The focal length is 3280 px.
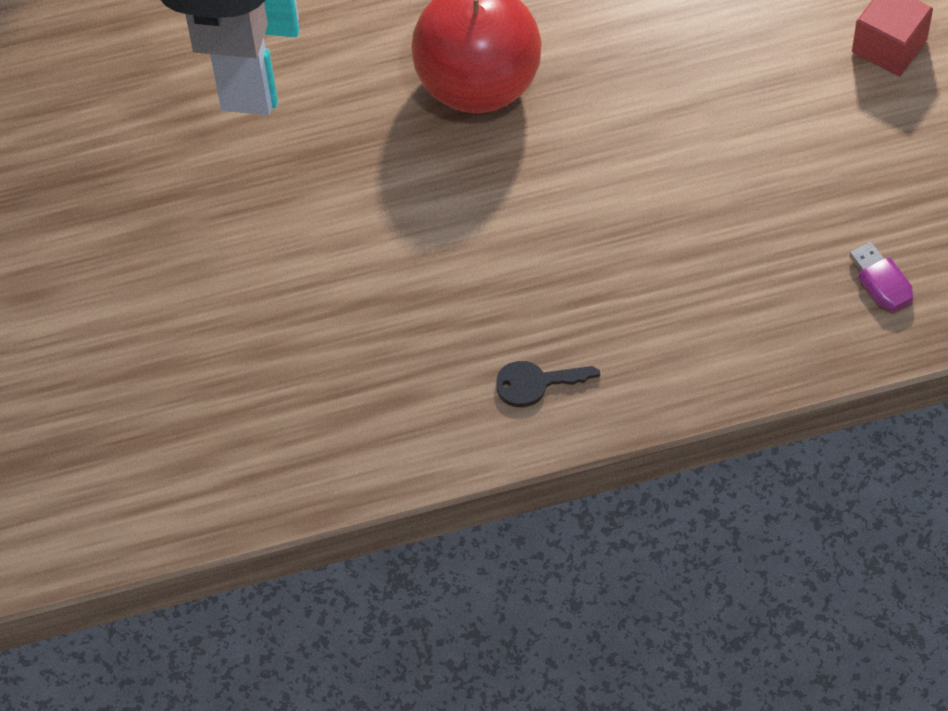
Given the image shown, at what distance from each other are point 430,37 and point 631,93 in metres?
0.109

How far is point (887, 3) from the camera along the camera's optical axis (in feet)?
5.230

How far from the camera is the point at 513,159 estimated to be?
158.1 centimetres

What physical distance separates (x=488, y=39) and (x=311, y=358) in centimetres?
17.4

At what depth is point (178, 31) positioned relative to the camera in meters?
1.622

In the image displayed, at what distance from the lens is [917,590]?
2.507 meters

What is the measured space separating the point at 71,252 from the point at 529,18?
24.4 cm

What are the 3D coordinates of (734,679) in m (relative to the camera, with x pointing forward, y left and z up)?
(2.469, -0.196, -0.244)

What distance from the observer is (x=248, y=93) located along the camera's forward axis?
1421mm

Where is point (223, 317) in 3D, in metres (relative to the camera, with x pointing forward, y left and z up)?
(1.536, 0.117, 0.018)

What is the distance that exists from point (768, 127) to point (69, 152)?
1.109ft

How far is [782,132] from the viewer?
1588 mm

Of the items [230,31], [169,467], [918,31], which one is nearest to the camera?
[230,31]

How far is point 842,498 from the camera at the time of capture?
2.549 meters

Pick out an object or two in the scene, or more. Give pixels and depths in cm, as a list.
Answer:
- key (535, 381): 151.3 cm

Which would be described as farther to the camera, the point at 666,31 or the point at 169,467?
the point at 666,31

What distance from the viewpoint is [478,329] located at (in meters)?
1.532
